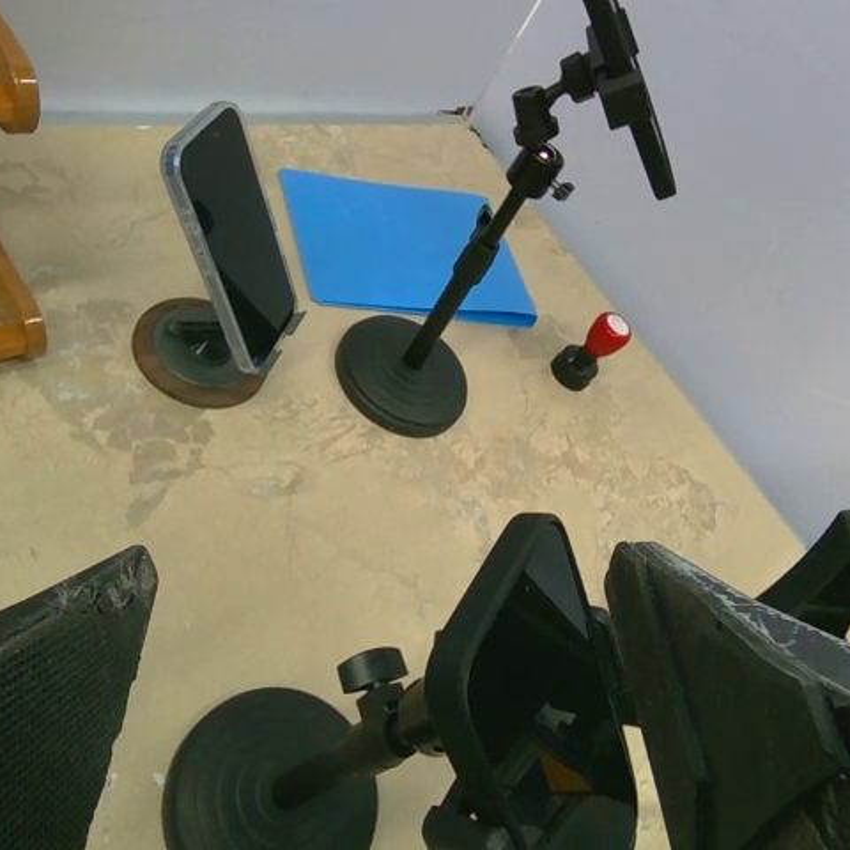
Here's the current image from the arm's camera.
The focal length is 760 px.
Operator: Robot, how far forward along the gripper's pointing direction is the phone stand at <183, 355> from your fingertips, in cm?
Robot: 30.3 centimeters
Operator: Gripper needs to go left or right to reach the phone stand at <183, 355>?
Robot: left
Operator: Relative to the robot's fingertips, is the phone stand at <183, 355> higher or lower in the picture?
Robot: higher
